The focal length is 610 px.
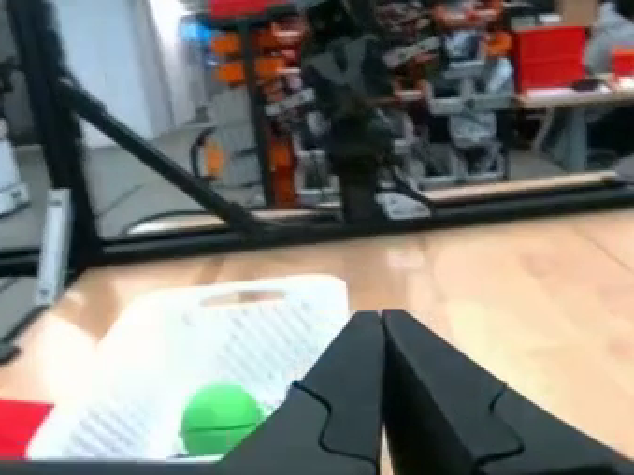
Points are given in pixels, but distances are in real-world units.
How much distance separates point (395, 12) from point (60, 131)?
1.272 ft

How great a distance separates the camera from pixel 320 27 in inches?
21.68

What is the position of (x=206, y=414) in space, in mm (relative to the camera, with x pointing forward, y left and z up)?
(349, 63, -101)

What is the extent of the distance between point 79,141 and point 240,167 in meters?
1.839

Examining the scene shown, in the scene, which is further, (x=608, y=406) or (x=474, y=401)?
(x=608, y=406)

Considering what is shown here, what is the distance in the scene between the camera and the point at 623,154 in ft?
7.436

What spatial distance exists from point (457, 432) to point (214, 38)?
97.00 inches

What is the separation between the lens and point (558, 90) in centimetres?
195.6

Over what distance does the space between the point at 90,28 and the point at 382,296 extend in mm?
4368

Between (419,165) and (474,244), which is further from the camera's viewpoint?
(419,165)

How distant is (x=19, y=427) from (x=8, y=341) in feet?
0.623

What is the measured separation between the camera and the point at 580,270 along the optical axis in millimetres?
559

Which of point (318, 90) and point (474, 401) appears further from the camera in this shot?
point (318, 90)

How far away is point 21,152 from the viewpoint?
3458mm

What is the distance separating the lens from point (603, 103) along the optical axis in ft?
7.411

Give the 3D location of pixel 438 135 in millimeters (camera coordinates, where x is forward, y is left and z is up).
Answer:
(2028, -406, 340)

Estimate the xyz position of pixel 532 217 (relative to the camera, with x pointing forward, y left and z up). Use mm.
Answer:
(707, -250, 23)

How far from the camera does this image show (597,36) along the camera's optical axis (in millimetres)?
2132

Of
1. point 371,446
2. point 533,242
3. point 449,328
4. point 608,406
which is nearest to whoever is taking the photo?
point 371,446

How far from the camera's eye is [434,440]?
2.81 inches

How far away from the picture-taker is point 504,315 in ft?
1.646

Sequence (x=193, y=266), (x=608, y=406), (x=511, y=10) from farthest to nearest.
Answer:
(x=511, y=10), (x=193, y=266), (x=608, y=406)

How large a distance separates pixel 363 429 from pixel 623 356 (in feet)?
1.382
